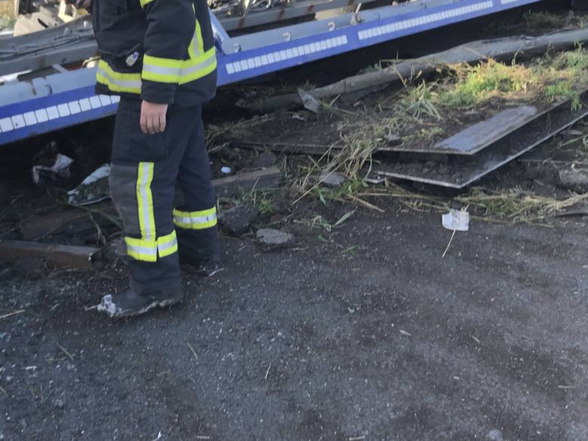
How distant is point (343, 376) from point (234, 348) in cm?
49

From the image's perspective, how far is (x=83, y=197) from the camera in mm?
4676

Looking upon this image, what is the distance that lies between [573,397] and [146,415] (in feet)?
5.21

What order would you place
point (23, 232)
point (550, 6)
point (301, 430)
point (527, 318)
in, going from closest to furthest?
point (301, 430), point (527, 318), point (23, 232), point (550, 6)

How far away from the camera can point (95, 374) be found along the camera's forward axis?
3.22m

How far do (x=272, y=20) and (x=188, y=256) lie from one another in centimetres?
329

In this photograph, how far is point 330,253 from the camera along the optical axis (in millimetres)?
4172

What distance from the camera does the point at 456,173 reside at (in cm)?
472

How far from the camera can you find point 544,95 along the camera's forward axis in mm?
5612

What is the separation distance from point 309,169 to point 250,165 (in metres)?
0.43

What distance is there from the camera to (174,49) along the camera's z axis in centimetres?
318

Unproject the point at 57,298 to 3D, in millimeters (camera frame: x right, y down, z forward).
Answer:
(-1090, 359, 3768)

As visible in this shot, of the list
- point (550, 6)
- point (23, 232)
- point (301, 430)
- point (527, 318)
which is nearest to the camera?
point (301, 430)

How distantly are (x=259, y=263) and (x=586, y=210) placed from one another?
192cm

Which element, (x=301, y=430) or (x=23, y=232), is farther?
(x=23, y=232)

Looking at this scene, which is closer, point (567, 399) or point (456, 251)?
point (567, 399)

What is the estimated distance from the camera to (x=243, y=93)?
6.05m

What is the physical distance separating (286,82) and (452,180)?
2.22 m

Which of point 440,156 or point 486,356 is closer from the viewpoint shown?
point 486,356

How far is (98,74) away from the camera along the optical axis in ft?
11.5

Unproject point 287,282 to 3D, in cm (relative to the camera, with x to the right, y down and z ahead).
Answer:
(-3, 30, 388)

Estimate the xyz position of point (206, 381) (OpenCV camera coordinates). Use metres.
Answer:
(-0.34, 0.63, 3.19)

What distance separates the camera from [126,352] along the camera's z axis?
3.38 metres
